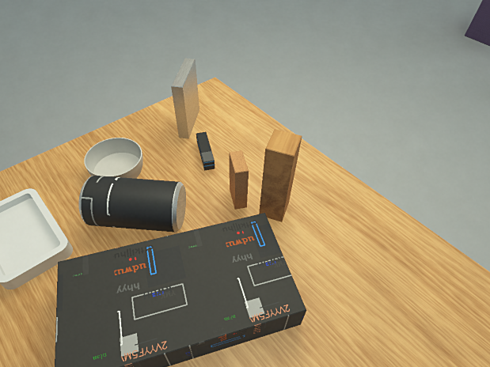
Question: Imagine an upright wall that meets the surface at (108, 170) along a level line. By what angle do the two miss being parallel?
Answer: ~90°

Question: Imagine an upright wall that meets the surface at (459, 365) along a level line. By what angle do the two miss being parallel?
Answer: ~90°

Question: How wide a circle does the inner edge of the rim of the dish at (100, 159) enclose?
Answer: ~80 millimeters

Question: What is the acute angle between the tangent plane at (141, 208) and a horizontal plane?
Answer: ~46°

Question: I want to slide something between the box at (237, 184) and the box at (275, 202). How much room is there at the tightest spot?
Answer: ~20 millimeters

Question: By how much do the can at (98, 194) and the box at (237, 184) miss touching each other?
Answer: ~64 millimeters

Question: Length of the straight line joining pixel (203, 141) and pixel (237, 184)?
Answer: ~136 millimeters

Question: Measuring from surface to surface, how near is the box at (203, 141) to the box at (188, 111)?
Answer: ~15 millimeters

